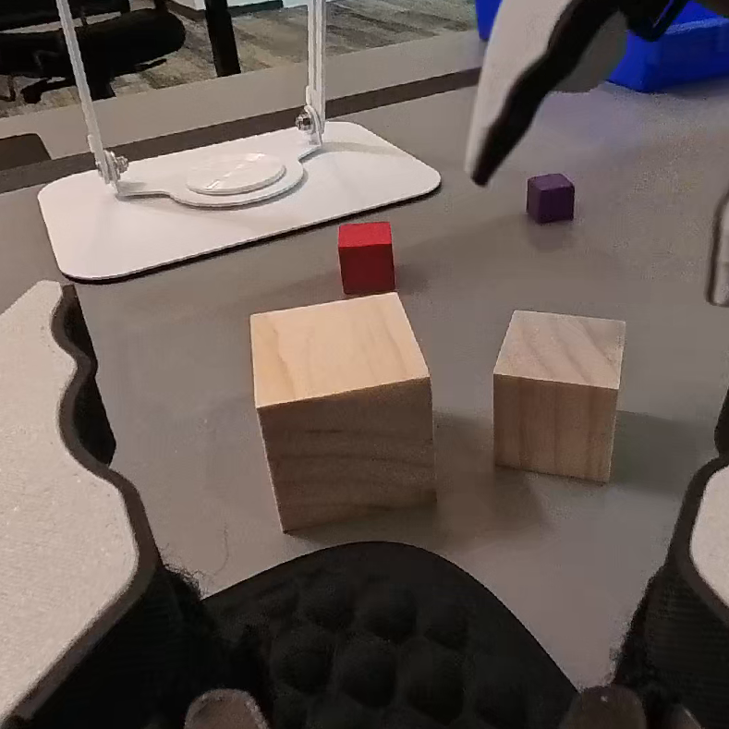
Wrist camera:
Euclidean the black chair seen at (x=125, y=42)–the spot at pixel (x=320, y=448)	2208 mm
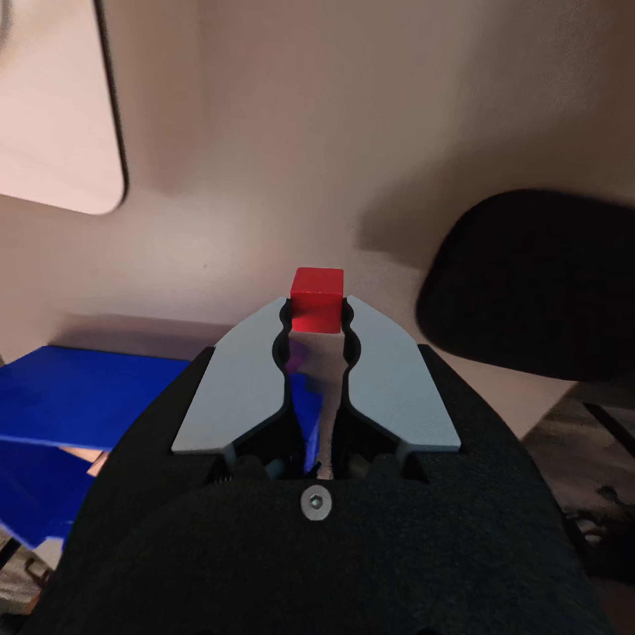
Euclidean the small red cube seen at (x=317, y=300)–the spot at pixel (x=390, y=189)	100 mm
